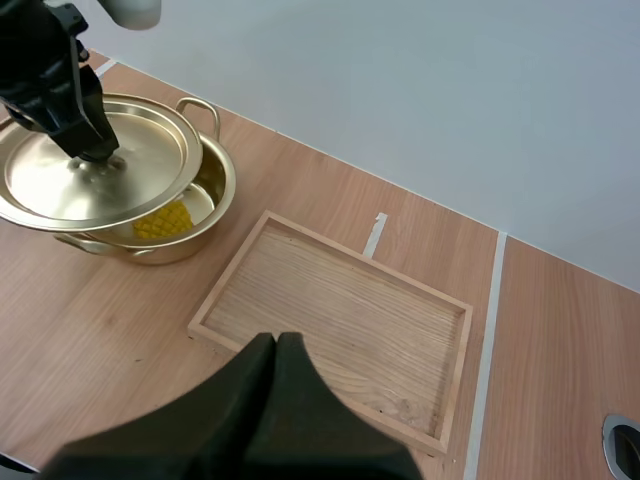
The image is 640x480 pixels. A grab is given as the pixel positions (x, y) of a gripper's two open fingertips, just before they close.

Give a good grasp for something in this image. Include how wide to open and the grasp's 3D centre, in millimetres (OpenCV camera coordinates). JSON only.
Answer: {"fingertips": [[360, 276], [369, 255]], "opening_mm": 31, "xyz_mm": [49, 25, 445]}

